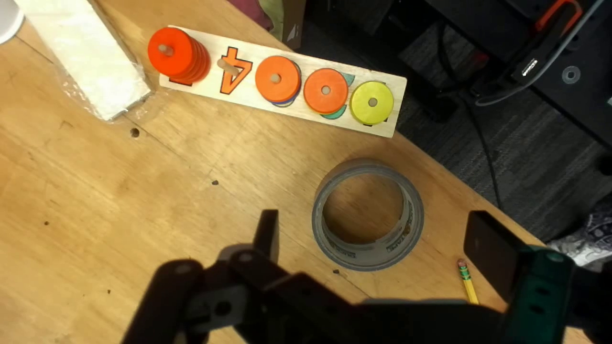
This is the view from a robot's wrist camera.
Q1. how wide the grey tape roll at (x=368, y=257) is?
A1. approximately 92 millimetres

Q2. What's the camera's distance to the pencil at (x=468, y=289)?
A2. approximately 334 millimetres

Q3. What distance separates the peg board at (x=254, y=53) from the camera?
A3. approximately 307 millimetres

Q4. How much distance lies between the pencil at (x=468, y=289) and the grey tape roll at (x=368, y=257), point to point?
A4. approximately 111 millimetres

Q5. Estimate the camera's range to the grey tape roll at (x=368, y=257).
A5. approximately 306 millimetres

